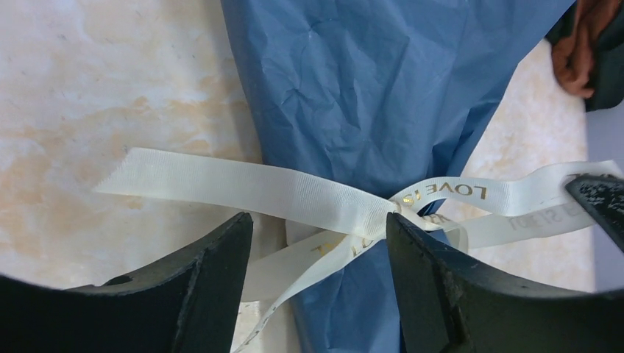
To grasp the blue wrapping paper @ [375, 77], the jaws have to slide right.
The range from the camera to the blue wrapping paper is 16.4 centimetres.
